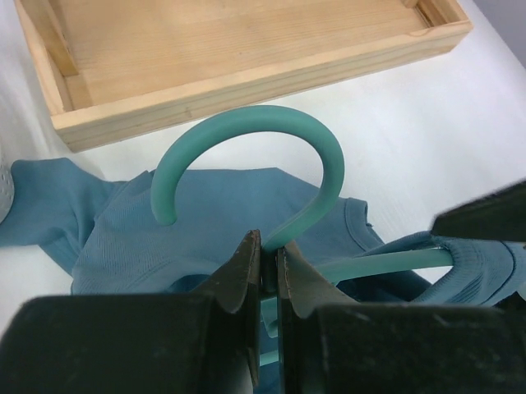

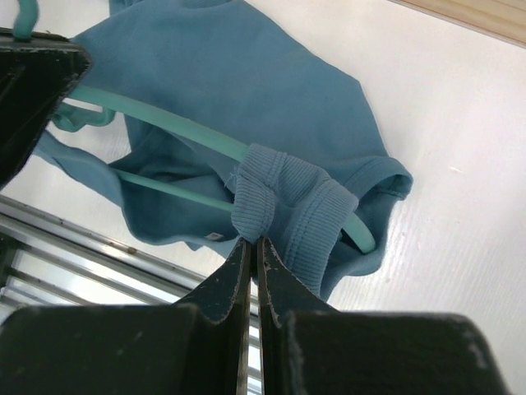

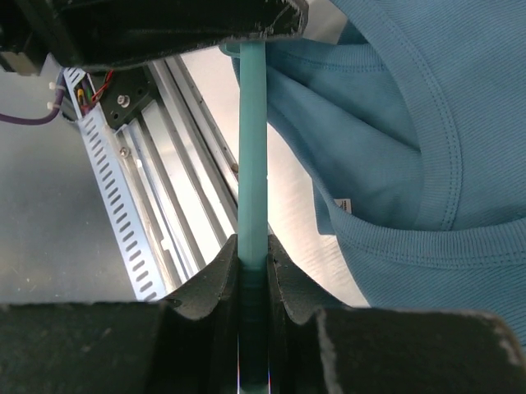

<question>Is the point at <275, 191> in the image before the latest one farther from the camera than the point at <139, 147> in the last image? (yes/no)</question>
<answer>no</answer>
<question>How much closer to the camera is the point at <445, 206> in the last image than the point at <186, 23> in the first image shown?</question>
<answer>24.9 centimetres</answer>
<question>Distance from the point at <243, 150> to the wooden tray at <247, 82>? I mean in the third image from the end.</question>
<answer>7.8 centimetres</answer>
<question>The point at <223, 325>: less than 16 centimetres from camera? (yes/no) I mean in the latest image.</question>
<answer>yes</answer>
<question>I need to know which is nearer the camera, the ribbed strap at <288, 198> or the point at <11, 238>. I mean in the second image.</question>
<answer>the ribbed strap at <288, 198></answer>
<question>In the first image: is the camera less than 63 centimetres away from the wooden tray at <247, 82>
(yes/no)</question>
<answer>yes</answer>
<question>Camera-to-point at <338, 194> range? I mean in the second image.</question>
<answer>15.6 centimetres</answer>
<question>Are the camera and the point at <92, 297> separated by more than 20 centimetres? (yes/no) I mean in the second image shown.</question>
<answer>yes</answer>
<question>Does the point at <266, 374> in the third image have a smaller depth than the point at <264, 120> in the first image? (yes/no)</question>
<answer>no</answer>
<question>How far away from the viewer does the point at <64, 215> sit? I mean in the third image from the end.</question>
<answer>29.9 centimetres</answer>
